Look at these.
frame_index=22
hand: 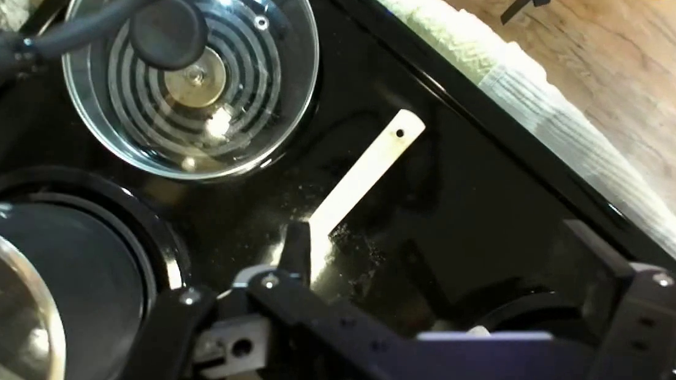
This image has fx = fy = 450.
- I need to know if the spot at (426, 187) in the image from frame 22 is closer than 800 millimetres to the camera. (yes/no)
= yes
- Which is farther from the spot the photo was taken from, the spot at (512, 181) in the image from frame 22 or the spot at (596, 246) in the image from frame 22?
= spot at (512, 181) in the image from frame 22
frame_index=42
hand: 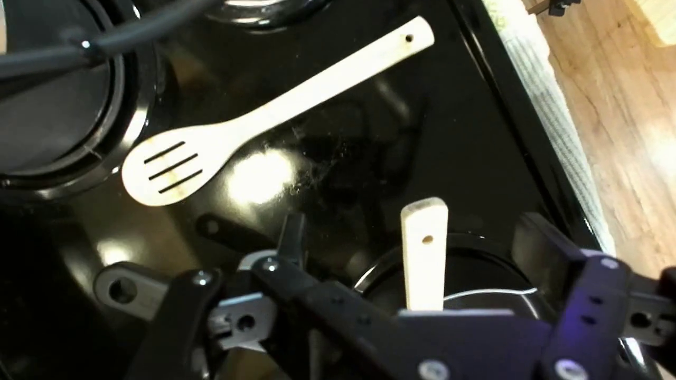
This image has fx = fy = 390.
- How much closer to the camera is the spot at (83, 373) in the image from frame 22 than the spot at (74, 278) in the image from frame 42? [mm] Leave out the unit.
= 47
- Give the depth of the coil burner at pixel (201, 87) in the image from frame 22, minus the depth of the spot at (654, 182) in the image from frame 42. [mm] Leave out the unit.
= -944
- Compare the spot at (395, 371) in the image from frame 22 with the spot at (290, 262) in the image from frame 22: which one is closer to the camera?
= spot at (395, 371) in the image from frame 22
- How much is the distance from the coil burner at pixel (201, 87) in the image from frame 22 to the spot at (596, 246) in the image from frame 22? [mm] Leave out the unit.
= 334
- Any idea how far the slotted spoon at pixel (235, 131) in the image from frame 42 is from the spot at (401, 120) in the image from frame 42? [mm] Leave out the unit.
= 148
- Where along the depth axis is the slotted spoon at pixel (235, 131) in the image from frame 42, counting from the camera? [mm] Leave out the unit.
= 340
